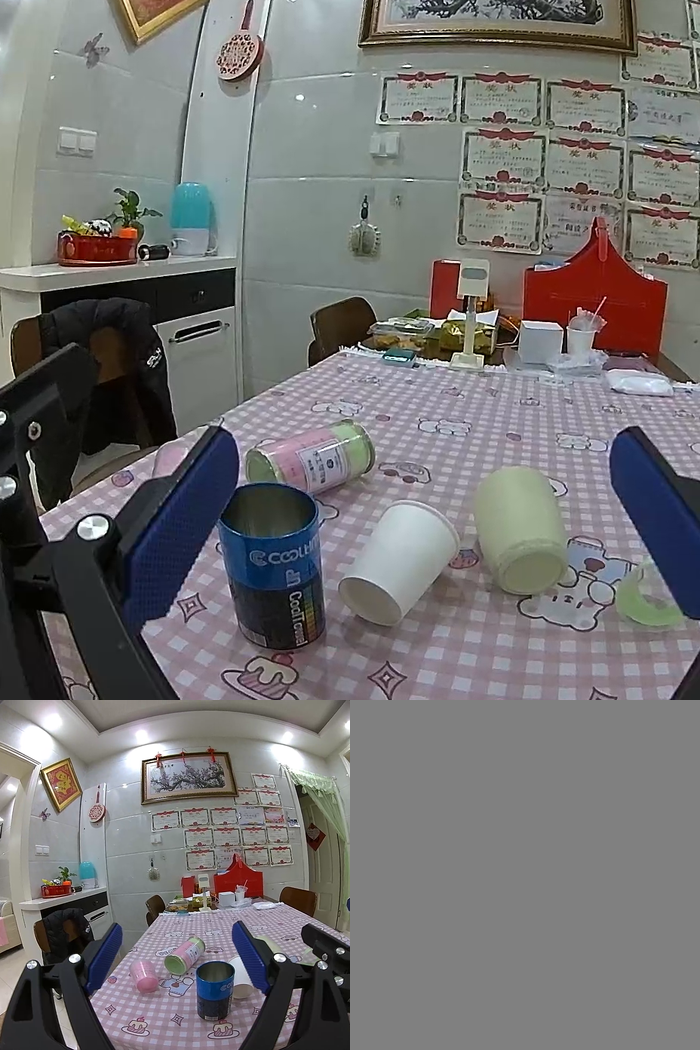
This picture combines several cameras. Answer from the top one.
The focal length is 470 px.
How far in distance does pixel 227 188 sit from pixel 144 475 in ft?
4.759

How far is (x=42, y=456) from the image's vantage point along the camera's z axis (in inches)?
35.72

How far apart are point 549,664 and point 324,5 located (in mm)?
1945

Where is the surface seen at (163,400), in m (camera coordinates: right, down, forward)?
(-0.508, 0.145, 1.191)

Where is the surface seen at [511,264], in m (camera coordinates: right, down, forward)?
(0.506, -0.268, 1.394)

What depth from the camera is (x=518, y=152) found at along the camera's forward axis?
130.3 centimetres

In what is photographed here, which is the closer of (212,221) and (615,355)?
(615,355)

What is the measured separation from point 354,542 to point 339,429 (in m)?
0.137

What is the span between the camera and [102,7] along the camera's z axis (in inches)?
44.76

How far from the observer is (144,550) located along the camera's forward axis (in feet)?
0.253

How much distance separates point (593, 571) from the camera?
13.66 inches

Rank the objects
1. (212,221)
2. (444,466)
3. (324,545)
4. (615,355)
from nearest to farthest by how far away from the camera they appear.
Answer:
(324,545), (444,466), (615,355), (212,221)

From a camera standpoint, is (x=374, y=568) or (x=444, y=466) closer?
(x=374, y=568)

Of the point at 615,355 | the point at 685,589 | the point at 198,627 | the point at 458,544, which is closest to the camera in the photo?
the point at 685,589

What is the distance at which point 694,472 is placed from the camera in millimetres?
484

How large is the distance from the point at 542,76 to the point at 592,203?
451 millimetres

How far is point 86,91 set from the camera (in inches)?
48.50

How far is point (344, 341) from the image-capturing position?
4.021 feet

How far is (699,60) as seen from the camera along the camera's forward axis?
0.971 m

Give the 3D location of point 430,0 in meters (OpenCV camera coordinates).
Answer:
(0.240, -1.204, 1.271)

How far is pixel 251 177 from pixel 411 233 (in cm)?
68.1

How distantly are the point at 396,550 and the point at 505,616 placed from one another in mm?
107

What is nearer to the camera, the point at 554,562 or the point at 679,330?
the point at 554,562
